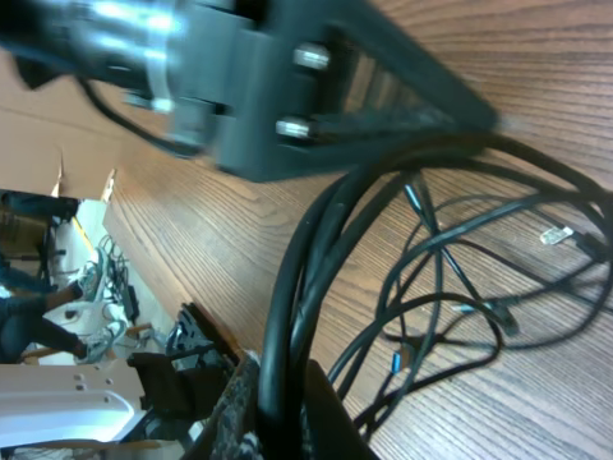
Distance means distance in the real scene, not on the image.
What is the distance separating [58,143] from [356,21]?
0.85 m

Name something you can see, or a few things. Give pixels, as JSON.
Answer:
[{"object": "cables", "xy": [450, 281]}]

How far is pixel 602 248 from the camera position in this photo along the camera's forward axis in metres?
0.30

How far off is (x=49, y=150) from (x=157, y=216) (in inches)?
10.85

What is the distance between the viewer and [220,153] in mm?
132

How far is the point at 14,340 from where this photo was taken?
5.554ft

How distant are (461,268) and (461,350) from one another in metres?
0.07

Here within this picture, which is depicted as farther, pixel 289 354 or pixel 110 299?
pixel 110 299

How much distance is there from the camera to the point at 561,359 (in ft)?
1.02

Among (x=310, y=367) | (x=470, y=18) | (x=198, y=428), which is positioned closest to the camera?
(x=310, y=367)

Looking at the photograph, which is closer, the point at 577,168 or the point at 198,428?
the point at 577,168

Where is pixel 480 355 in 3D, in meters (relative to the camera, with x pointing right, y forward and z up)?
(0.146, 0.350, -0.105)

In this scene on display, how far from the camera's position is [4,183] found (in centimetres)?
76.9

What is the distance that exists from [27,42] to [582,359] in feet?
1.25

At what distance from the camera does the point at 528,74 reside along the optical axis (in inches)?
13.46

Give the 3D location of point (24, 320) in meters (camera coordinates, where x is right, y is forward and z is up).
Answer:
(-1.218, 1.741, -0.390)

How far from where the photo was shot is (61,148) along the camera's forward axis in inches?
31.66

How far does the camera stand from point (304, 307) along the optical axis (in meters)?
0.09
